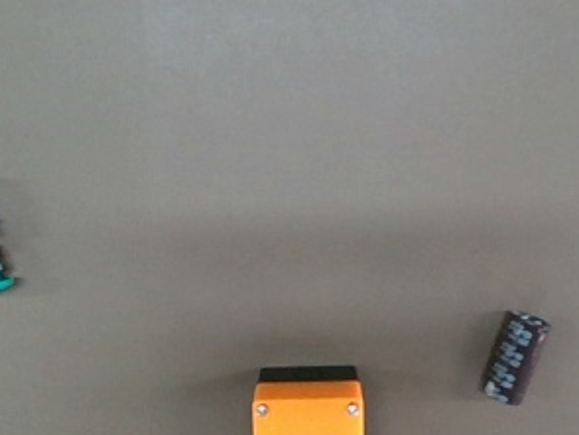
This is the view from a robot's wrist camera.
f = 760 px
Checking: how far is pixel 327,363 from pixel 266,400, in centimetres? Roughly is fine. 7 centimetres
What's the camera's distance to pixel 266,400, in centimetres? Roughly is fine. 50 centimetres
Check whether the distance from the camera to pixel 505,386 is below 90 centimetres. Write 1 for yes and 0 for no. 1
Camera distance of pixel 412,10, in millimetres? 509 millimetres
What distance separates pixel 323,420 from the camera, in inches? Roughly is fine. 19 inches
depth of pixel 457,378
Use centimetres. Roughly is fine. 55 centimetres
